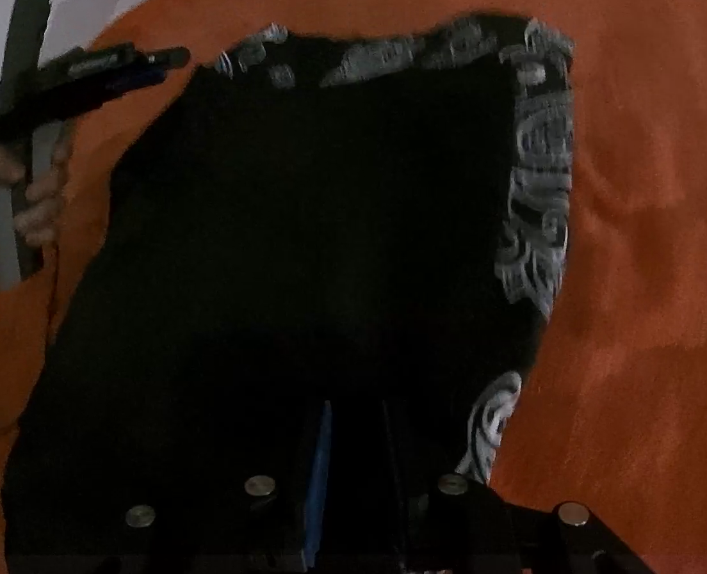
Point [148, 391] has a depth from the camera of 0.135 m.
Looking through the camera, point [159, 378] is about 0.137 m away.
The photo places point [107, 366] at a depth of 0.142 m.
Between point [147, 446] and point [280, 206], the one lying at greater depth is point [280, 206].
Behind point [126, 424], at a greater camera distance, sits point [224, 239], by 0.030 m.
